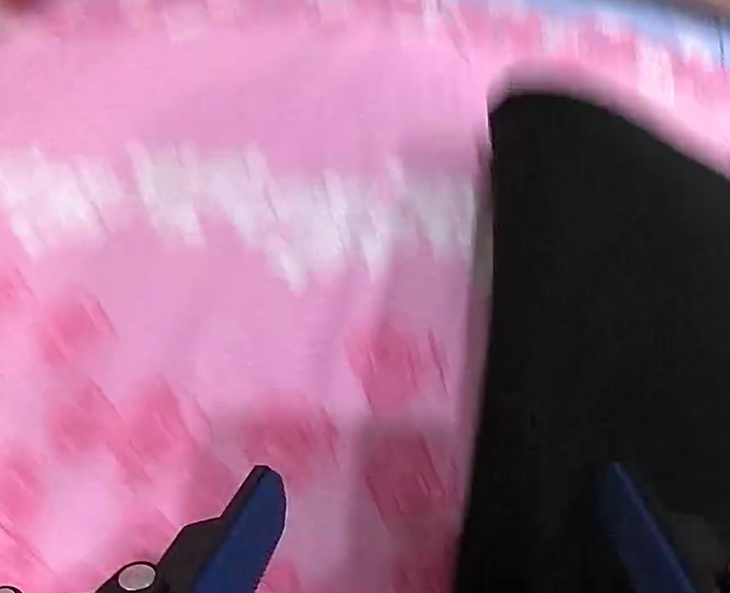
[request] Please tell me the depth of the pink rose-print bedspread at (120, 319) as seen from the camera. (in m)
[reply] Around 0.210 m.
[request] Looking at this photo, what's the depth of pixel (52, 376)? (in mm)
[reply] Around 192 mm.
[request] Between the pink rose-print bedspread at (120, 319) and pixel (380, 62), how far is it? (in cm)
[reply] Around 24.3 cm.
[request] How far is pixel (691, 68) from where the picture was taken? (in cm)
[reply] Around 38.0 cm.
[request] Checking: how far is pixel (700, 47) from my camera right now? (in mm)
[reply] Around 407 mm.
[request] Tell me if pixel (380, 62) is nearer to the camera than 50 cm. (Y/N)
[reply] Y.
